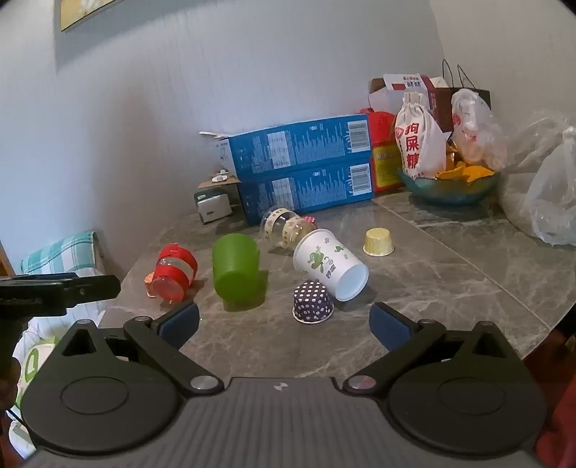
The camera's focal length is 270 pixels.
Point to a teal bowl, then give the depth in cm. (Use "NOT_FOUND" if it's out of view.) x=449, y=189, 42 cm
Can you measure the surface at x=370, y=82 to the surface at x=505, y=313, in cm? No need to be exact. 80 cm
does the surface at x=421, y=105 sit further than 90 cm away from the lens no
